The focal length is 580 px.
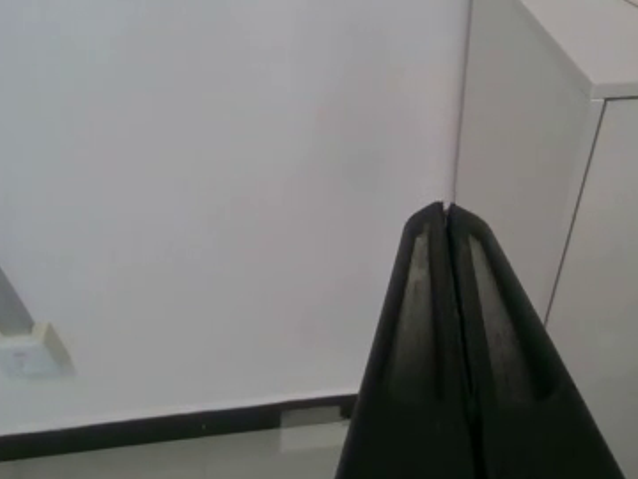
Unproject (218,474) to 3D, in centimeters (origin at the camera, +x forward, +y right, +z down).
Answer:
(72.2, -11.9, 28.5)

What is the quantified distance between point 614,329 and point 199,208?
35.5cm

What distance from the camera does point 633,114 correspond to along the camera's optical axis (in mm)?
236

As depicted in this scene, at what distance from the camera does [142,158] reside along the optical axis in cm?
49.9

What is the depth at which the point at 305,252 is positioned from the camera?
0.572 metres

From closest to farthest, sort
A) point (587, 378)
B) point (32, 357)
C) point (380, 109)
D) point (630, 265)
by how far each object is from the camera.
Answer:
point (630, 265) < point (587, 378) < point (380, 109) < point (32, 357)

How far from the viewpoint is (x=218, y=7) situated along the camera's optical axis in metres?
0.425

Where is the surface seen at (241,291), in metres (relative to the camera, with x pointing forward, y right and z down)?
(0.600, -0.075, 0.052)

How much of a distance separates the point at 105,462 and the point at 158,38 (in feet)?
1.765

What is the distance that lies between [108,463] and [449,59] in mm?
621

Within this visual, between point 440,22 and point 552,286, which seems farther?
point 440,22

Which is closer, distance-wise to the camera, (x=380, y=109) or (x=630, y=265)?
(x=630, y=265)

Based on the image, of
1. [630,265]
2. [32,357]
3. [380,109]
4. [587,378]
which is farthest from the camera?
[32,357]

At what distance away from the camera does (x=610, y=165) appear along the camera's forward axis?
253 millimetres

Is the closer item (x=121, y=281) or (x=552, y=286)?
(x=552, y=286)

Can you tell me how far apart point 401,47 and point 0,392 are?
22.13 inches

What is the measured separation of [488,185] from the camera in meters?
0.406

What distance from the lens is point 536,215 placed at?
0.315m

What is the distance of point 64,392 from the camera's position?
2.242ft

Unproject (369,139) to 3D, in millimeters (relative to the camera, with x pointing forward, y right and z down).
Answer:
(496, 45, -86)

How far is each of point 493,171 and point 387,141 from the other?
0.418 feet

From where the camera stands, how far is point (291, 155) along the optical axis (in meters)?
0.502

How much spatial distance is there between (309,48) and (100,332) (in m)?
0.368
